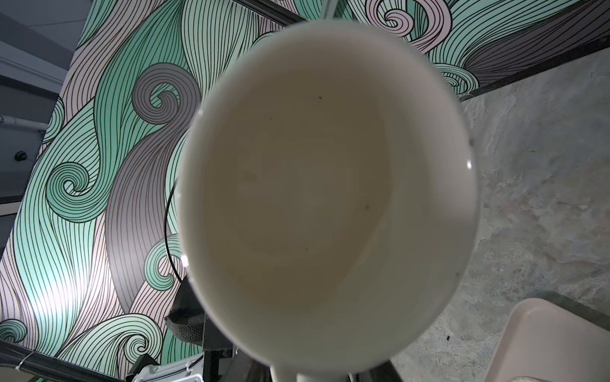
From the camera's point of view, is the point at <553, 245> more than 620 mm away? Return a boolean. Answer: false
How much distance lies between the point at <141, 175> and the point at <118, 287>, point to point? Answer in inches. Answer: 12 in or so.
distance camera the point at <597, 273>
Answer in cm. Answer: Close to 27 cm.
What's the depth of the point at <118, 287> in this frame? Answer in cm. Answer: Around 70 cm.
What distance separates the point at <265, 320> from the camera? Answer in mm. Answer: About 66 mm from the camera.
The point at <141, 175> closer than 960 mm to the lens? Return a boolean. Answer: true
